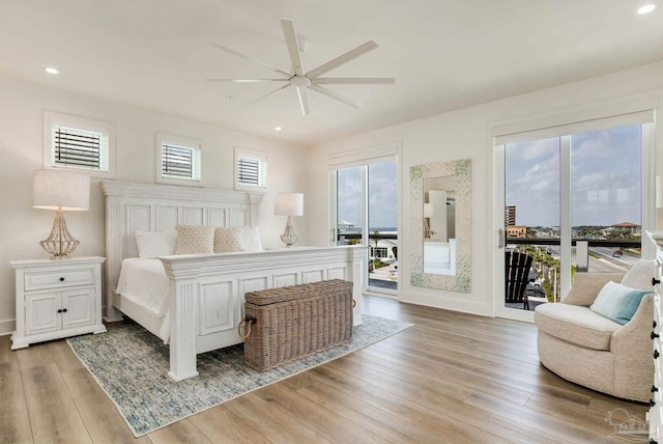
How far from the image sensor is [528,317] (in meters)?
3.98

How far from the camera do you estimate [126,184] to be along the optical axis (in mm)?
4145

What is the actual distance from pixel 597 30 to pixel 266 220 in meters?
4.76

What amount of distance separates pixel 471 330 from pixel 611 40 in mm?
2880

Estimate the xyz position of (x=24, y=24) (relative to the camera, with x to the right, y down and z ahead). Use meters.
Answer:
(-2.31, -1.48, 2.56)

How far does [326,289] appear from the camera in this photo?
10.1 ft

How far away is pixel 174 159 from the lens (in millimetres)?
4836

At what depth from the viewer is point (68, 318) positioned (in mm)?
3426

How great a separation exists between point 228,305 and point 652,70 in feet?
14.5

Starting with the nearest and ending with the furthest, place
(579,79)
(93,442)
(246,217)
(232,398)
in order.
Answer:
(93,442)
(232,398)
(579,79)
(246,217)

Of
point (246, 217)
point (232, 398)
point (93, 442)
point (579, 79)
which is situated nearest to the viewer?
point (93, 442)

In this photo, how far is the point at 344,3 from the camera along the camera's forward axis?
7.64ft

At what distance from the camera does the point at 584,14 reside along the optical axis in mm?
2428

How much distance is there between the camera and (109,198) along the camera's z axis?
4.04 metres

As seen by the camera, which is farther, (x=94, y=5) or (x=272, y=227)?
(x=272, y=227)

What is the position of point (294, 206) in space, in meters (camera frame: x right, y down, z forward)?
(-0.56, -0.23, 5.18)

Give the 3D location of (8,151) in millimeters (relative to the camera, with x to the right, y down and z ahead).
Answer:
(-3379, -732, 3576)

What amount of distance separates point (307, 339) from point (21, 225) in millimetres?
3327

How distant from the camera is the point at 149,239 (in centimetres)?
407

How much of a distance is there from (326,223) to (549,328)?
4.10m

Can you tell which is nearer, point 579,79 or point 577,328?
point 577,328

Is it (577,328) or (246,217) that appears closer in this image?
(577,328)

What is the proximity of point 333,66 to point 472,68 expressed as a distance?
63.1 inches
